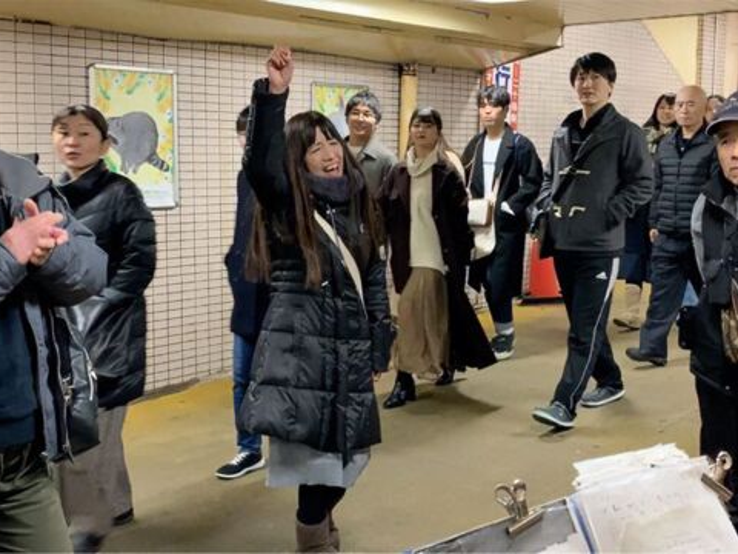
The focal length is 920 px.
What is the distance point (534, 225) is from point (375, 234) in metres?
2.24

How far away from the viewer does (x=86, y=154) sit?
10.5ft

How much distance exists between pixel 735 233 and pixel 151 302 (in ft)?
11.0

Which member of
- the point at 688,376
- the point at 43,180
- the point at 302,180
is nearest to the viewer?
the point at 43,180

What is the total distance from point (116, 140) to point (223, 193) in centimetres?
88

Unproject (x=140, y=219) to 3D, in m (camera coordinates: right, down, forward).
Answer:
(-0.79, -0.20, 3.21)

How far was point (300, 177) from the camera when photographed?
3.00 meters

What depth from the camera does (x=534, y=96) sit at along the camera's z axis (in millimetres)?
8175

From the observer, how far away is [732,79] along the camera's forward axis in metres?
10.6

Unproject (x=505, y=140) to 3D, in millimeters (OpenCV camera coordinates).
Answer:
(888, -887, 5994)

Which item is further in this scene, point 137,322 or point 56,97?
point 56,97

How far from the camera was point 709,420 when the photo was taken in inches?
119

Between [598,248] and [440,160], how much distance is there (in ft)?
3.28

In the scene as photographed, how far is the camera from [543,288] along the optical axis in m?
8.30

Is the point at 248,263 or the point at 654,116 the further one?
the point at 654,116

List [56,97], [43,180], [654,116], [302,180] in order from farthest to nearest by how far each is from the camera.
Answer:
1. [654,116]
2. [56,97]
3. [302,180]
4. [43,180]

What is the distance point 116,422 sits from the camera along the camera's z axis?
3367 mm

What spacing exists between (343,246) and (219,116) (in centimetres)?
257

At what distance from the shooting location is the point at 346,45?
221 inches

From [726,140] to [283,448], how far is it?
172cm

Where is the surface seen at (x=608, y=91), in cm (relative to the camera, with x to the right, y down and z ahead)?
(123, -95, 470)

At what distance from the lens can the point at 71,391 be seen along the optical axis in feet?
7.23

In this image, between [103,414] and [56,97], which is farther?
[56,97]
